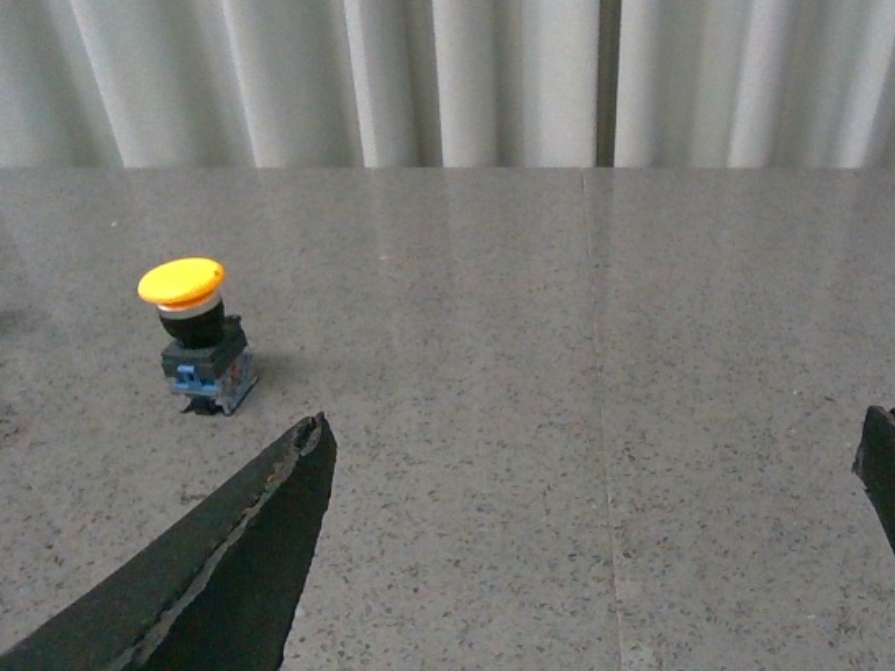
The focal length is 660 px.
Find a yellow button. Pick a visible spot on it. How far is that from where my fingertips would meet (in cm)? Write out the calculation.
Where the fingertips would meet: at (576, 431), depth ~ 10.0 cm
Yellow button: at (181, 284), depth ~ 31.9 cm
Ahead = object depth - fingertip depth = 31.9 - 10.0 = 21.9 cm
Right of the fingertips ~ -17.7 cm
Down from the fingertips ~ -2.3 cm
Total distance = sqrt(ahead**2 + right**2 + down**2) = sqrt(21.9**2 + (-17.7)**2 + (-2.3)**2) = 28.3 cm
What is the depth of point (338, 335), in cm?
41.0
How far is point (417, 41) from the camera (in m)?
0.64
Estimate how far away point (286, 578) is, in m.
0.08
